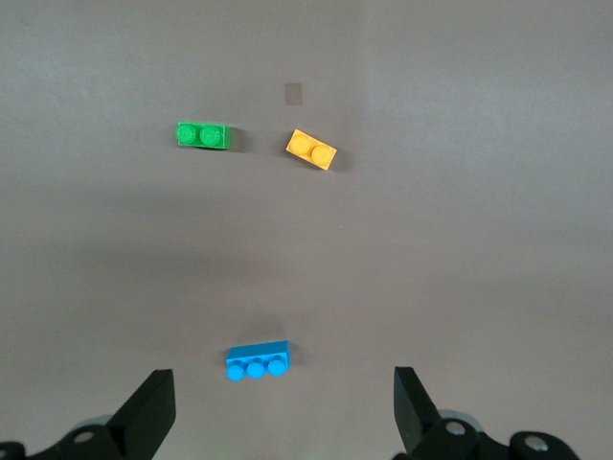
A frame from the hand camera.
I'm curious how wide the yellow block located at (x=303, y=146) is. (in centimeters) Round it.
Somewhere near 3 centimeters.
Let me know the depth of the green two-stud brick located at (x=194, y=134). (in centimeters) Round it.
The green two-stud brick located at (x=194, y=134) sits about 49 centimeters away.
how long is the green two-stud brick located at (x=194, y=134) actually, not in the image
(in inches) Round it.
Looks like 3 inches.
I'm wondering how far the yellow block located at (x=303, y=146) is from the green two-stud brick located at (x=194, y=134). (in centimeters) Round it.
I get 14 centimeters.
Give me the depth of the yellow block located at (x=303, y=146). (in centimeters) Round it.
49 centimeters from the camera.
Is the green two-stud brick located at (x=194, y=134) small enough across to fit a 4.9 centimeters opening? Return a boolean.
True
